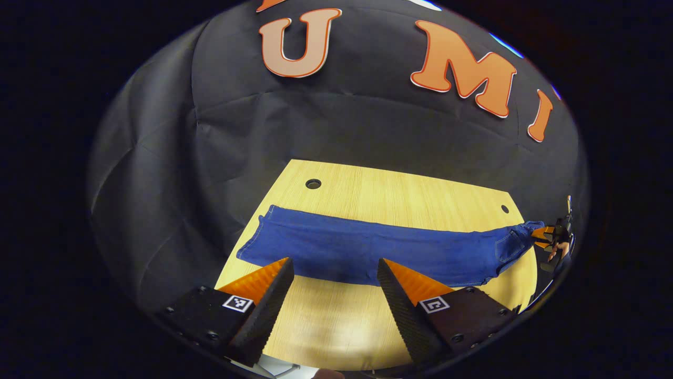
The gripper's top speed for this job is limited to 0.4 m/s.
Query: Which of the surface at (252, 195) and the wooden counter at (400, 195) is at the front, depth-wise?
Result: wooden counter at (400, 195)
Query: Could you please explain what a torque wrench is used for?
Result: A torque wrench is used to tighten a nut or bolt to a specific torque.
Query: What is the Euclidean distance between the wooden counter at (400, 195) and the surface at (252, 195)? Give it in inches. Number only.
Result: 25.2
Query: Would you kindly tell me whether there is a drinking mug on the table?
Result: No, there is no drinking mug on the table.
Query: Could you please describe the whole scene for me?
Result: A light wooden table stands in front of a black fabric backdrop decorated with large orange letters. A long piece of blue cloth lies across the table, and two gripper fingers with orange and black parts reach in from the bottom of the view. Another device with an orange tip is at the right end of the cloth.
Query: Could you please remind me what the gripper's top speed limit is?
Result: 0.4 m/s.
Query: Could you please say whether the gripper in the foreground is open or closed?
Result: The gripper in the foreground is open.
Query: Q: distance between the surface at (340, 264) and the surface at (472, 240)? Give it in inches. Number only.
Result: 15.7
